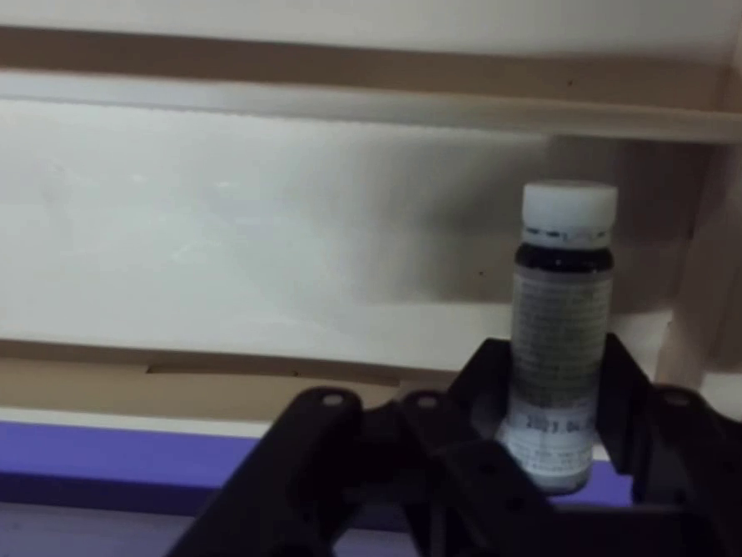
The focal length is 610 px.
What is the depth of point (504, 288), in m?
0.18
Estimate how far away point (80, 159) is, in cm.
16.8
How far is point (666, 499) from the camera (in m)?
0.11
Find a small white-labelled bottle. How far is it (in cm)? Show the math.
Pixel: (563, 333)
Edges: (511, 332), (604, 342)
Apparent span = sqrt((604 - 511)**2 + (342 - 332)**2) = 94 px
Physical span ~ 2.3 cm
Distance from the camera = focal length * physical span / apparent span = 610 * 2.3 / 94 = 14.9 cm
